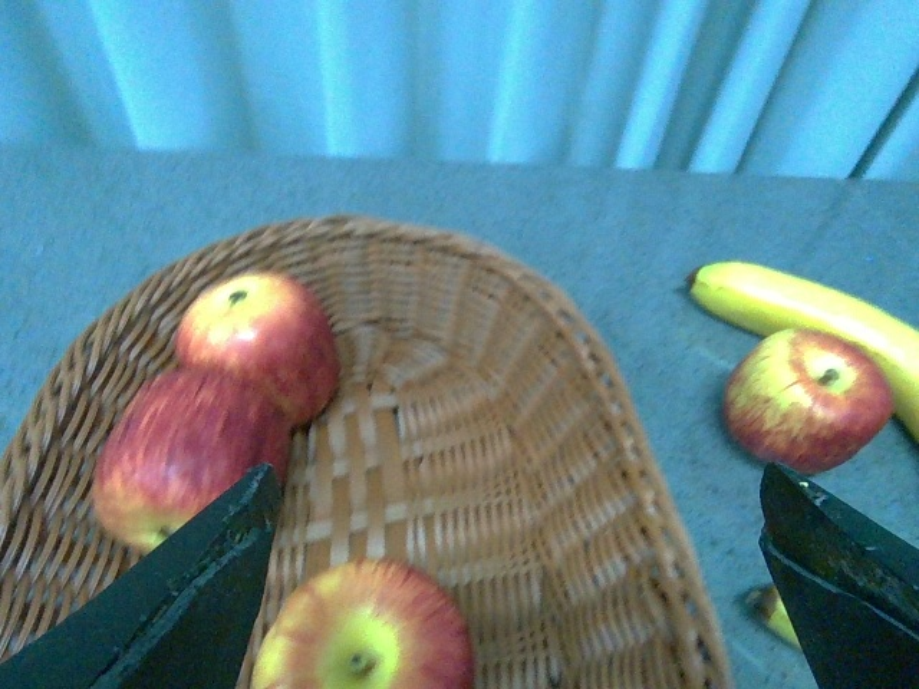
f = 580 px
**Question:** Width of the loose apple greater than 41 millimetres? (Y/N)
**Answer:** Y

